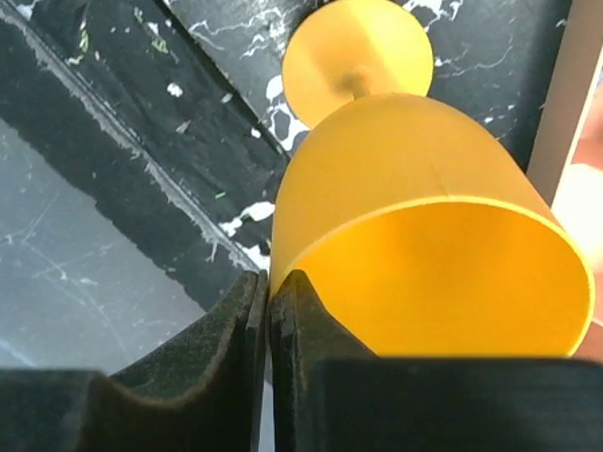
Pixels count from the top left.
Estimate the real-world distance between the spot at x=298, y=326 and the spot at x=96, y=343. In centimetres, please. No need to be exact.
36 centimetres
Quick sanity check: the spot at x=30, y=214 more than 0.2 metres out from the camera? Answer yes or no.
yes
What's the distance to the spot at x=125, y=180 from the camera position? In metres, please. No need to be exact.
0.32 metres
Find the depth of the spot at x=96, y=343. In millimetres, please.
409 millimetres
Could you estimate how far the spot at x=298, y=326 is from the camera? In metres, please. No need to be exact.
0.10 metres
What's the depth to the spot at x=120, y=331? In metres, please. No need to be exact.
0.40 metres
